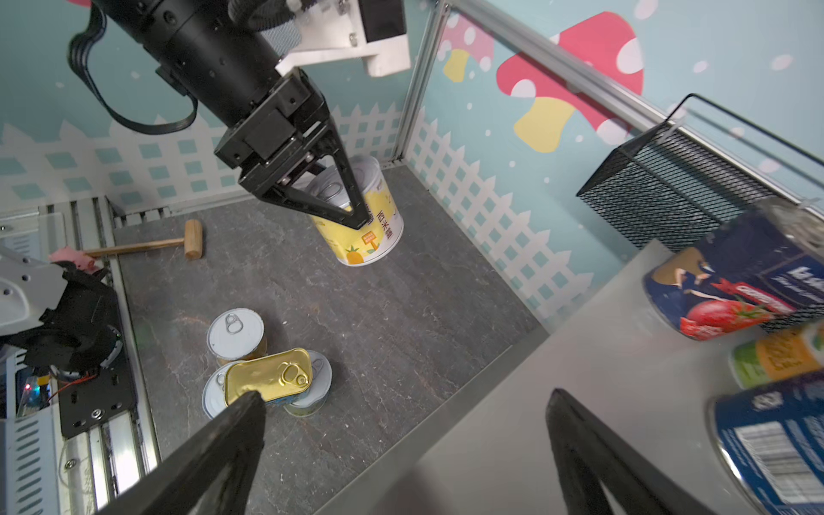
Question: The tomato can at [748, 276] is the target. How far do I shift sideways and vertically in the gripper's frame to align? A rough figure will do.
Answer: 27 cm right, 3 cm down.

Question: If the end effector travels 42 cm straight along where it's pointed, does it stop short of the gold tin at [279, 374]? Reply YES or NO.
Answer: NO.

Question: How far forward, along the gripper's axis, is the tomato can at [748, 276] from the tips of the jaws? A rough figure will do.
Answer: 13 cm.

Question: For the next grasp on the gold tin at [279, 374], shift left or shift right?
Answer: Left.

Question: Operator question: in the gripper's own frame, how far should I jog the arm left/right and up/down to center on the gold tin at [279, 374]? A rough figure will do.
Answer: 16 cm left, 22 cm down.

